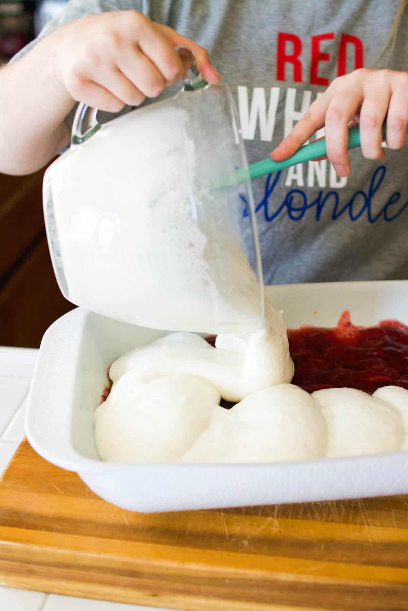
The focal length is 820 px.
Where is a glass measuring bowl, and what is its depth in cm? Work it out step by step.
Position in the image: (158, 214)
Opposite edges: (175, 329), (180, 50)
Span in the image = sqrt((180 - 175)^2 + (329 - 50)^2) = 279 px
Actual span: about 19.6 cm
Depth = focal length * actual span / span in the image = 820 * 19.6 / 279 = 57.6 cm
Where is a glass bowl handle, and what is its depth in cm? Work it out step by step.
Position in the image: (89, 113)
Opposite edges: (71, 133), (196, 66)
Span in the image = sqrt((196 - 71)^2 + (133 - 66)^2) = 142 px
Actual span: about 10.5 cm
Depth = focal length * actual span / span in the image = 820 * 10.5 / 142 = 60.6 cm
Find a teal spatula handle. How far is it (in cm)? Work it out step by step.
Position in the image: (297, 155)
Opposite edges: (236, 177), (407, 128)
Span in the image = sqrt((407 - 236)^2 + (177 - 128)^2) = 178 px
Actual span: about 13.5 cm
Depth = focal length * actual span / span in the image = 820 * 13.5 / 178 = 62.2 cm
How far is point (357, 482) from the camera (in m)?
0.588
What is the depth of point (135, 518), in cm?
63.3
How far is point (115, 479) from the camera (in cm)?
57.3
